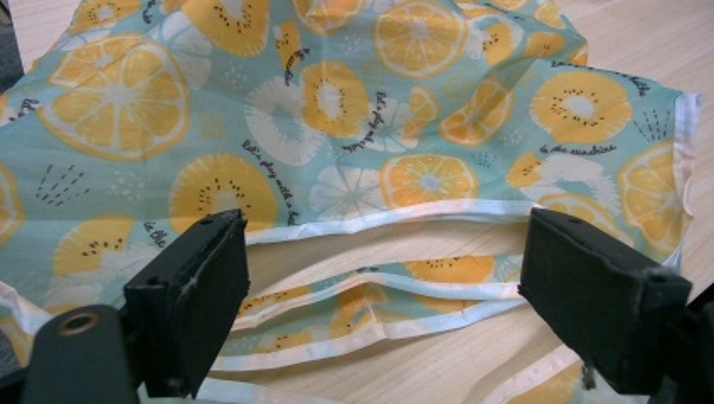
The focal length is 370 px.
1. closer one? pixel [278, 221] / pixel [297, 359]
Pixel [297, 359]
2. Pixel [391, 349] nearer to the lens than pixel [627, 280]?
No
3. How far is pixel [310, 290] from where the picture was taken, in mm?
174 mm
